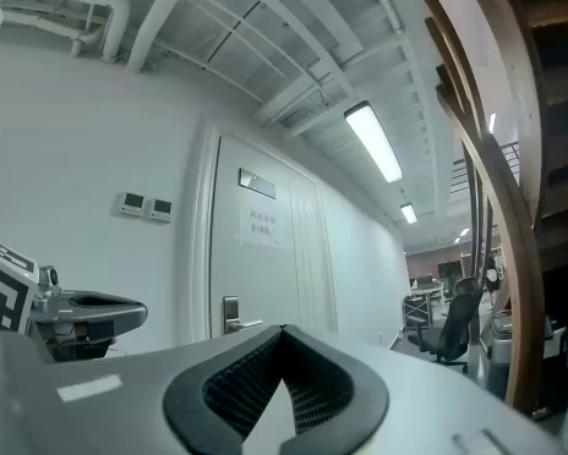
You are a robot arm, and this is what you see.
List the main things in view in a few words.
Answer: Door, ceiling lights, wall panels, pipes, chair, gripper
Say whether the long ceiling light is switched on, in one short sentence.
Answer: Yes, the long ceiling light is on.
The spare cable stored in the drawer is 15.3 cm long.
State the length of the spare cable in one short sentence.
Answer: The spare cable is 15.3 cm long.
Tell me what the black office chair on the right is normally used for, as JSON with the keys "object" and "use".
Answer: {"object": "office chair", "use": "sitting on, usually at a desk"}
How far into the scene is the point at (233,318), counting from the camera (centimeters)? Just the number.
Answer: 71.1
